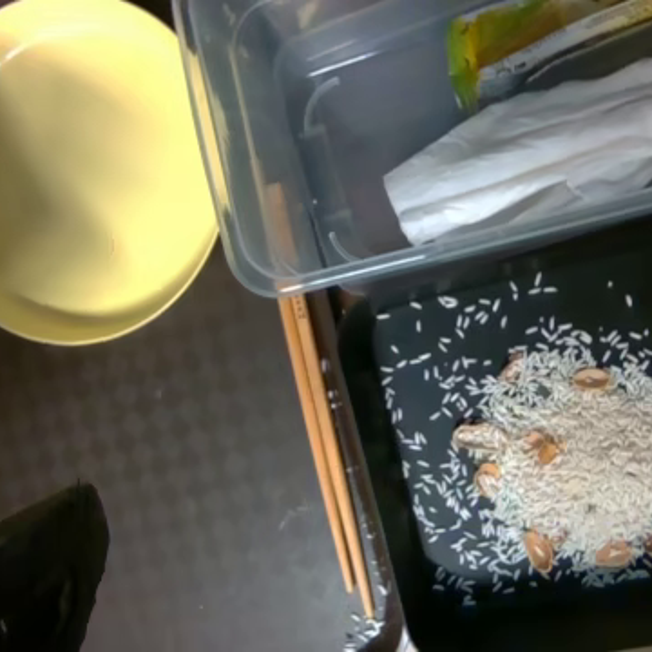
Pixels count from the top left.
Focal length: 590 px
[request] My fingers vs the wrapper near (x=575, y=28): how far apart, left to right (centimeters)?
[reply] 8.3 cm right
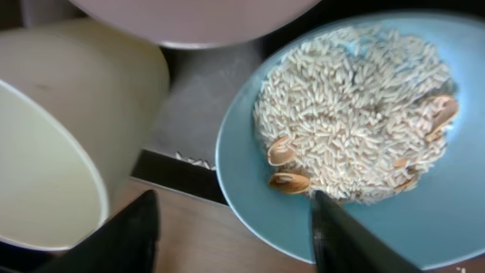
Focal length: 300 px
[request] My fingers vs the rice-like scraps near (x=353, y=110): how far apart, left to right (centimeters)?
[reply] 6.2 cm right
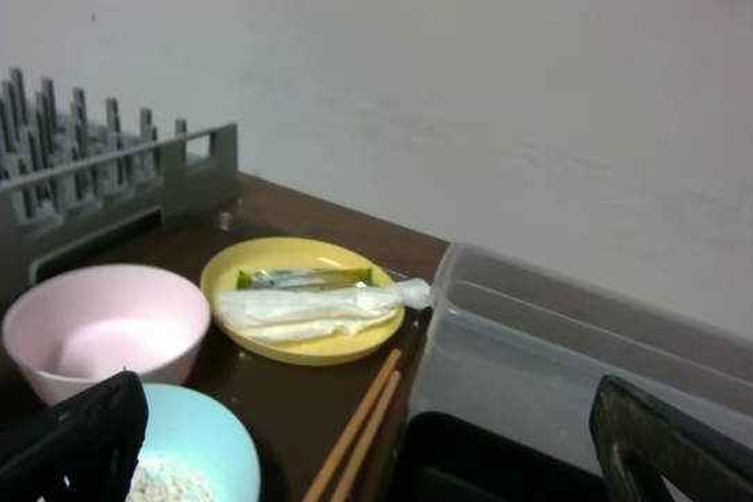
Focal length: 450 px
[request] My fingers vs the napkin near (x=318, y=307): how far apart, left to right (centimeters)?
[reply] 4.0 cm left
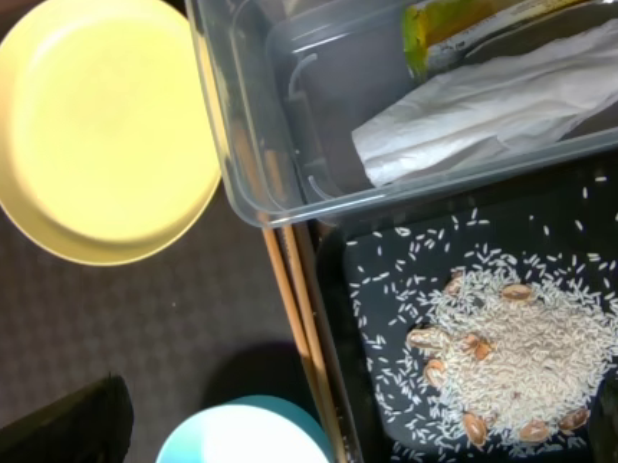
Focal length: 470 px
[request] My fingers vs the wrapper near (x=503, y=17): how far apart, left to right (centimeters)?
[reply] 8.3 cm right
